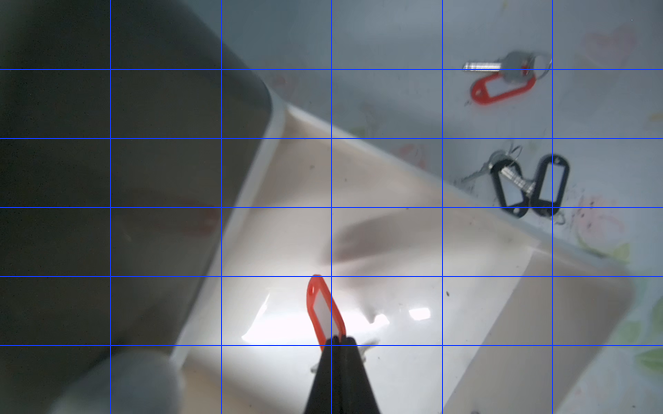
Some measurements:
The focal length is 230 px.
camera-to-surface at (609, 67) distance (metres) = 0.18
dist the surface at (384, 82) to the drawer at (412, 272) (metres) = 0.16
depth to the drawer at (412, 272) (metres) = 0.15
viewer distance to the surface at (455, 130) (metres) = 0.21
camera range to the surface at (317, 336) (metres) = 0.15
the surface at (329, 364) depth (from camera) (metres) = 0.08
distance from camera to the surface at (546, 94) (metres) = 0.19
